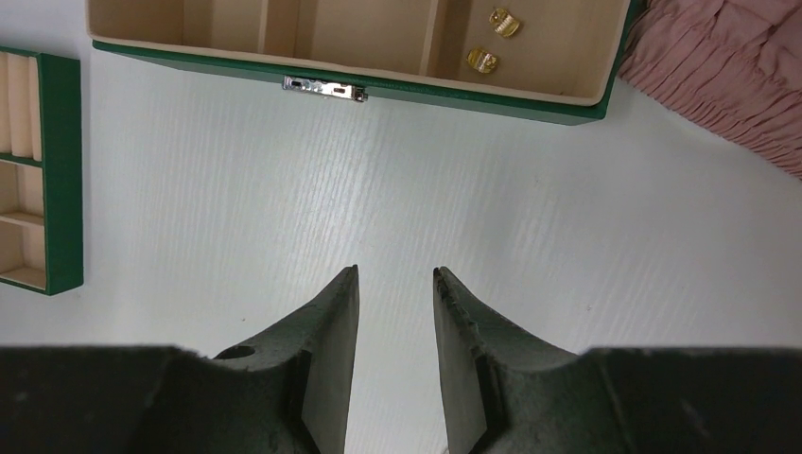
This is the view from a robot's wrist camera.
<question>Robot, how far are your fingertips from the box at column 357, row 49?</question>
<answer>13.2 centimeters.</answer>
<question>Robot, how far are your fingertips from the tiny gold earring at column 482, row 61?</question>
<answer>12.1 centimeters.</answer>
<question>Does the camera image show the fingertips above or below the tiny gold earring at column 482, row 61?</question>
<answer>Below.</answer>
